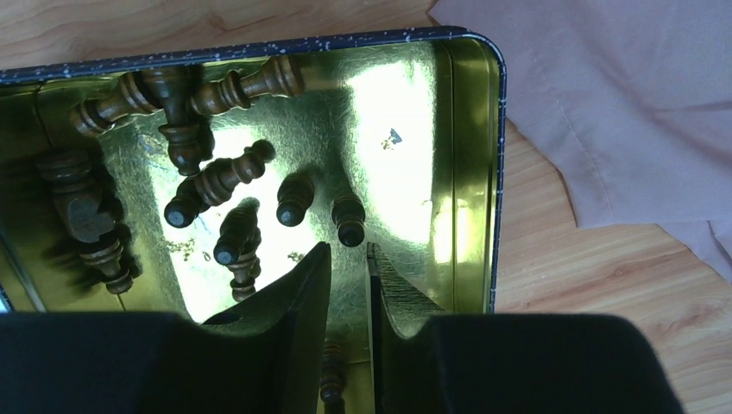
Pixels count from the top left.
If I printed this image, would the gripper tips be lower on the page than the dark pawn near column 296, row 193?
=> yes
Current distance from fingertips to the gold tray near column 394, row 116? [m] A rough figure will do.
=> approx. 0.06 m
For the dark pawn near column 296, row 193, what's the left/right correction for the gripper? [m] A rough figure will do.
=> 0.02 m left
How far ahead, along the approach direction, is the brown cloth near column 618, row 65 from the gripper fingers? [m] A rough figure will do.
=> approx. 0.05 m
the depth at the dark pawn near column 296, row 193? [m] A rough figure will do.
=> approx. 0.16 m
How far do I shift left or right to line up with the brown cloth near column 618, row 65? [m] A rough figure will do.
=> 0.11 m right
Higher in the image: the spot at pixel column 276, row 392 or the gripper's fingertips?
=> the gripper's fingertips
